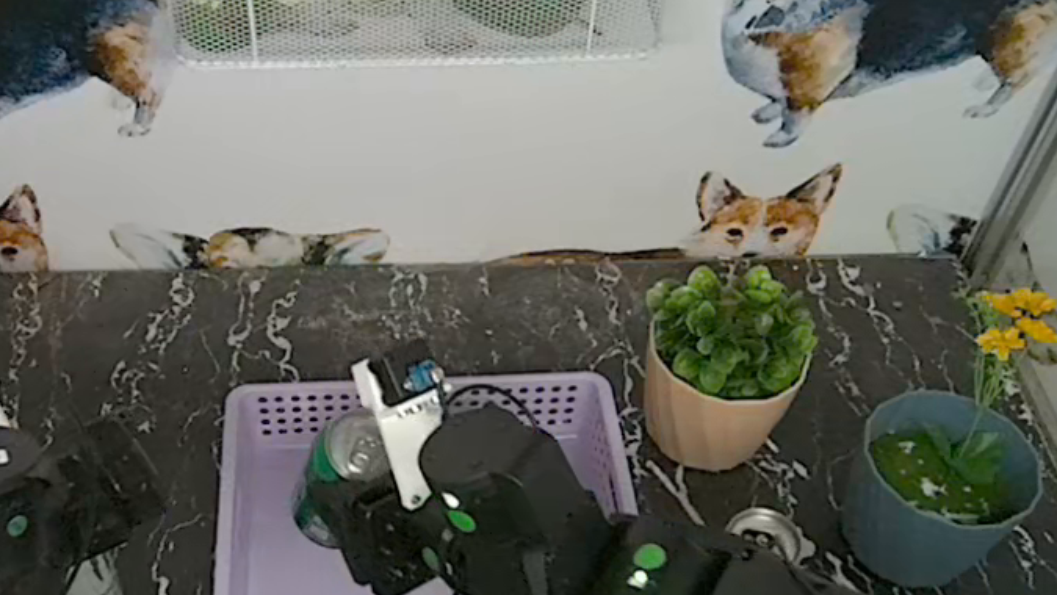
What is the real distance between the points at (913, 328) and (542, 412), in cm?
42.6
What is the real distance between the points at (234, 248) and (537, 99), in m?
0.361
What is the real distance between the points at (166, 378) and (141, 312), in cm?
9.6
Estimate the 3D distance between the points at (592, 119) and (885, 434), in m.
0.404
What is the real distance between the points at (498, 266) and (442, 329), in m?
0.114
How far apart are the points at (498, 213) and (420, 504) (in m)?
0.625
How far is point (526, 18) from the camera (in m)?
0.984
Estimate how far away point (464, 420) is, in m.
0.607
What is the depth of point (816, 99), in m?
1.137
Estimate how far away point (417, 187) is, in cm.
121.7
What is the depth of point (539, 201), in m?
1.228
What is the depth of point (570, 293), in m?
1.228
